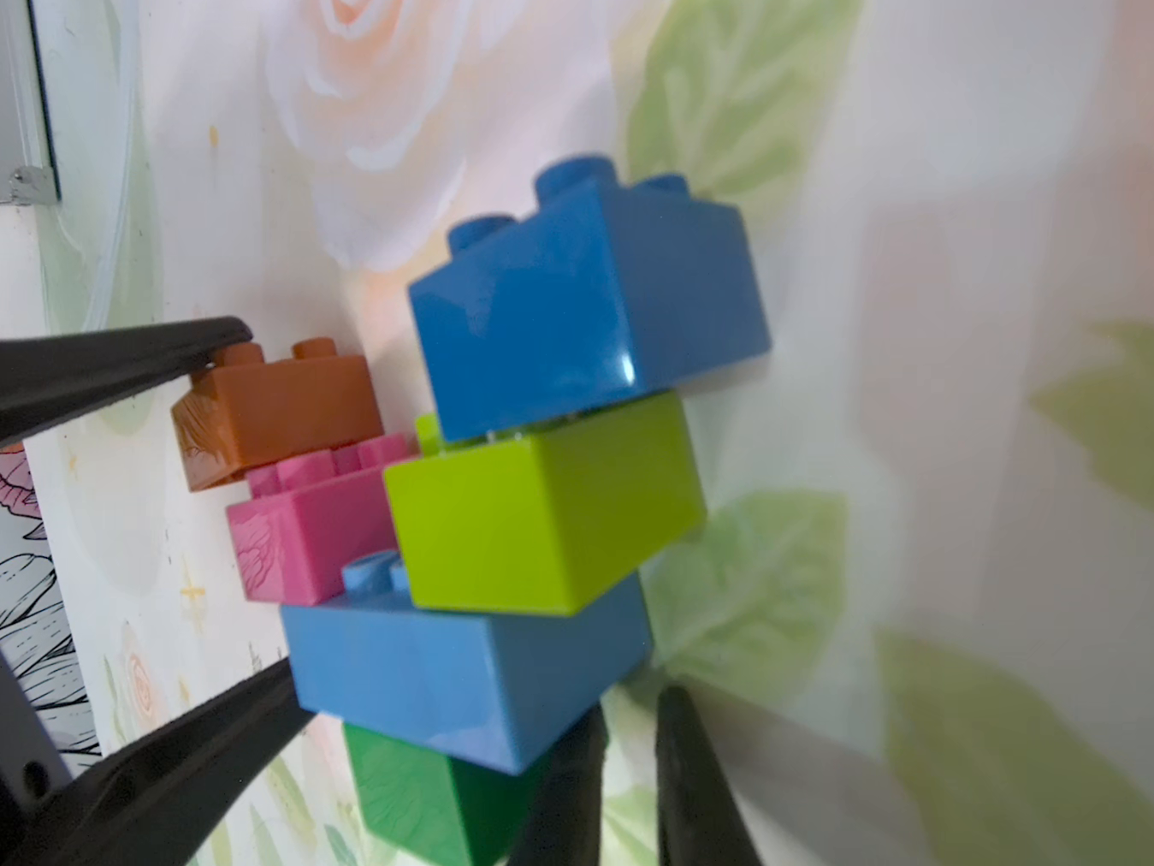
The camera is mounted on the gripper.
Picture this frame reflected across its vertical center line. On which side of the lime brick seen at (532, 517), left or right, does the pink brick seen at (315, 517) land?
Right
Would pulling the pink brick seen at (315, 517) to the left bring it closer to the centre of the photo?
No
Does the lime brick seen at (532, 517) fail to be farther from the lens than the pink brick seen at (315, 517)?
Yes
